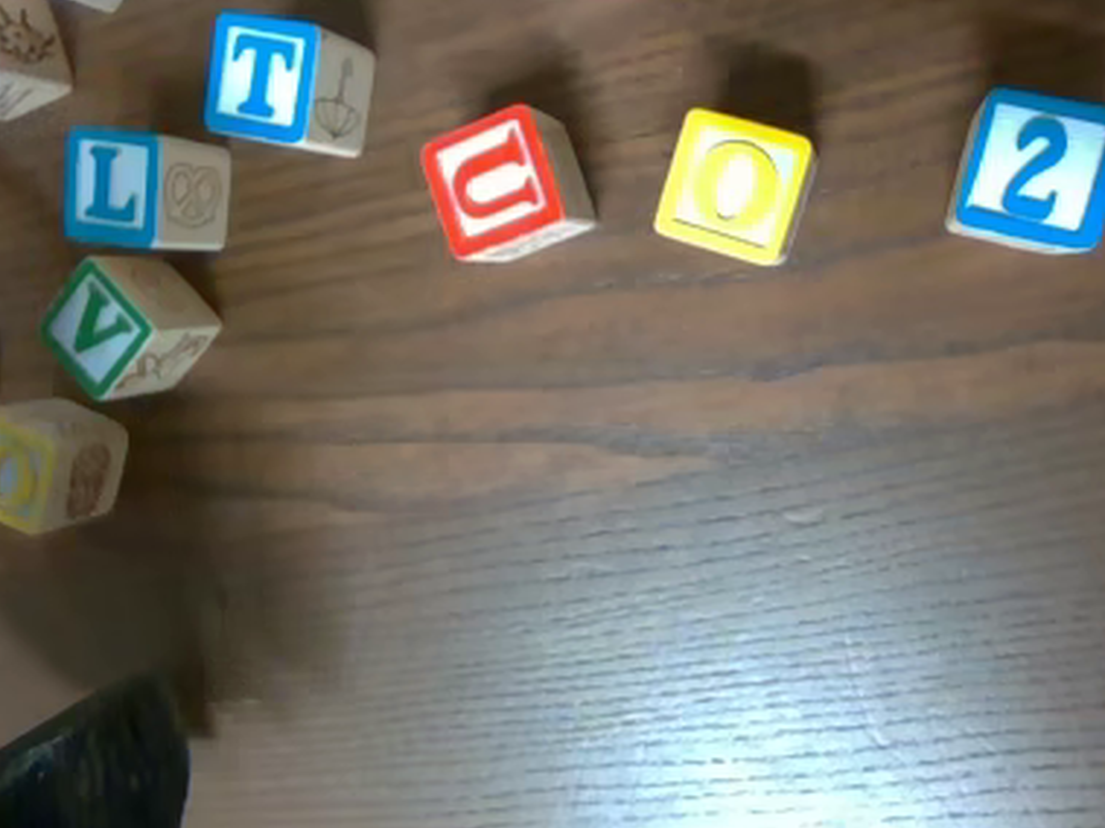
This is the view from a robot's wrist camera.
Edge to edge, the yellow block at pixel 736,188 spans 3.1 cm.
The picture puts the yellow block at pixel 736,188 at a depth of 21.6 cm.
